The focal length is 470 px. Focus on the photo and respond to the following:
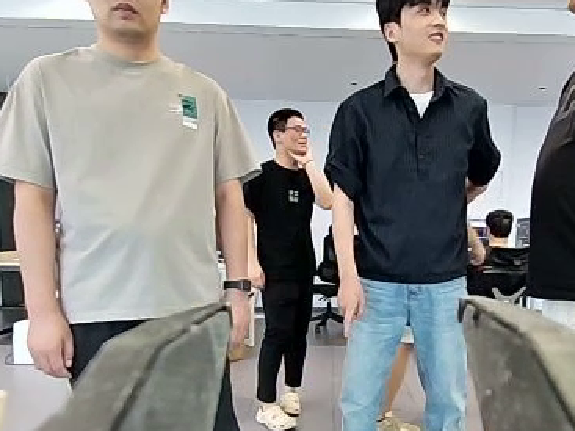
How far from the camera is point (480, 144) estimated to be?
140.0 centimetres

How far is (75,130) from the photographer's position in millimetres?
1006

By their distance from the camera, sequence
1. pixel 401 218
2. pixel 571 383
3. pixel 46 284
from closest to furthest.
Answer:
pixel 571 383 → pixel 46 284 → pixel 401 218

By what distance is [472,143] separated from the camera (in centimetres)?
138.2

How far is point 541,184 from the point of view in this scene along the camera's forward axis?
97.2 cm

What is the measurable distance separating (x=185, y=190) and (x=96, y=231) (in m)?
0.187

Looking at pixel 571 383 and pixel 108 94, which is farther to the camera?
pixel 108 94

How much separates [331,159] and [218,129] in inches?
17.26

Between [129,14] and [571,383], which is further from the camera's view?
[129,14]

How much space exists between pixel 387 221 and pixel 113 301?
757mm

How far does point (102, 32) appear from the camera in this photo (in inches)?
41.39

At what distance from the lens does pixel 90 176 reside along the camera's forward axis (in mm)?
1002

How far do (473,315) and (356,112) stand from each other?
1390 mm

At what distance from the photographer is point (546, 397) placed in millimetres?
58

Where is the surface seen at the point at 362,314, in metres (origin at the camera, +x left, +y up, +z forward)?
(-0.230, -0.305, 1.427)

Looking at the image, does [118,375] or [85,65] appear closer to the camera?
[118,375]

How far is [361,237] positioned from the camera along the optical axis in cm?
144.3

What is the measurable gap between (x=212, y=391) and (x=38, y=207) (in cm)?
102.5

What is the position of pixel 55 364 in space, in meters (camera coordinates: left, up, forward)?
(0.428, -0.281, 0.945)

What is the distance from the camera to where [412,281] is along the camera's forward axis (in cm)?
136.9

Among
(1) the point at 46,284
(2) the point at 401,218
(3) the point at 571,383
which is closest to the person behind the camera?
(3) the point at 571,383

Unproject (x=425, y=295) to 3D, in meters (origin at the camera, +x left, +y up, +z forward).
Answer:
(-0.416, -0.242, 1.383)

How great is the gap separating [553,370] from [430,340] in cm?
142.9
